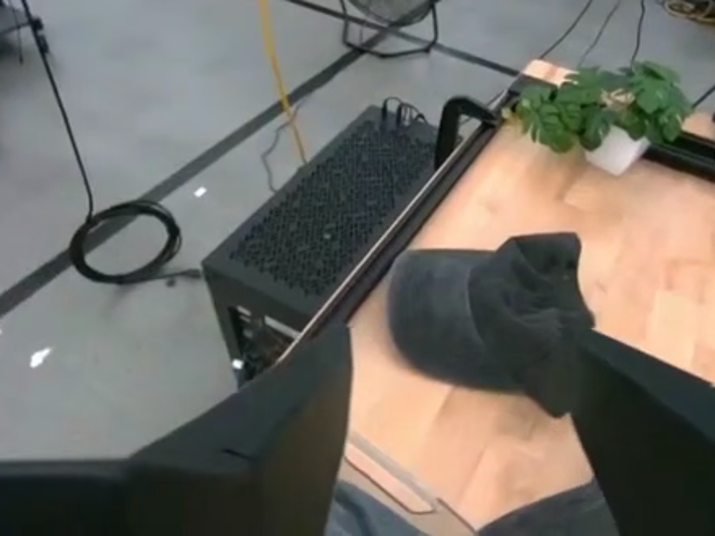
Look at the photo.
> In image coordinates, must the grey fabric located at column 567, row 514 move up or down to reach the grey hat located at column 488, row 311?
up
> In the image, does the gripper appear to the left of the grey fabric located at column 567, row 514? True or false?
true
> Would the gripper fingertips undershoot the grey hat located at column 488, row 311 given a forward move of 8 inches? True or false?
true
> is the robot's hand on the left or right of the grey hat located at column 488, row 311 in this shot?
left
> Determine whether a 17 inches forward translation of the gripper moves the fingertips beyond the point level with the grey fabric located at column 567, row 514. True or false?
true
